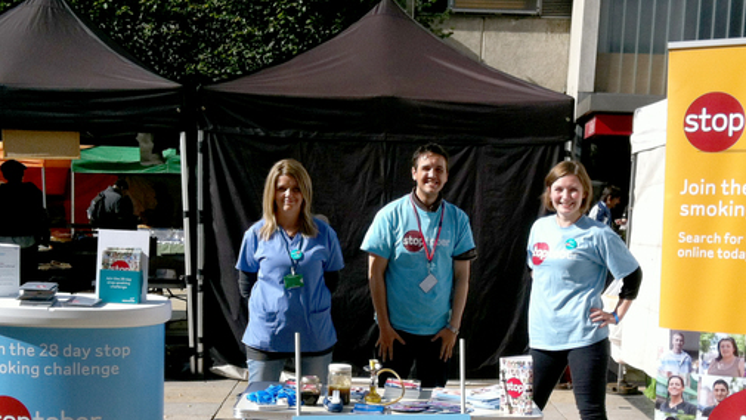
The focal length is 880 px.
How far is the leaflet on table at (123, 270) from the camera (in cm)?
374.0
